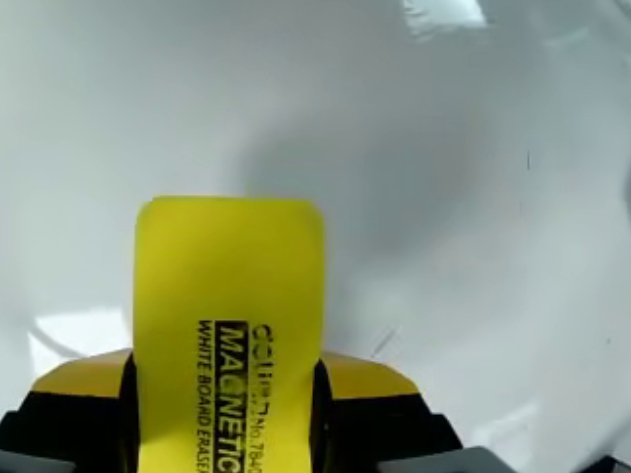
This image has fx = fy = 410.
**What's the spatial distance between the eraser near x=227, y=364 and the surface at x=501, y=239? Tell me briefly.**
Just about 6.7 inches.

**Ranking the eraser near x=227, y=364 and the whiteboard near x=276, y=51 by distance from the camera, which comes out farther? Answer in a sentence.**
The more distant is the whiteboard.

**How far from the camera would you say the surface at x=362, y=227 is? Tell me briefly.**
Roughly 7.7 inches.

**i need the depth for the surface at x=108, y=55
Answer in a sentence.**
The surface at x=108, y=55 sits about 6.7 inches away.

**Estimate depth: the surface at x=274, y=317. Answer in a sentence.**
The surface at x=274, y=317 sits about 3.9 inches away.

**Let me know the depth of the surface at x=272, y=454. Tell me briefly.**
3.7 inches, roughly.

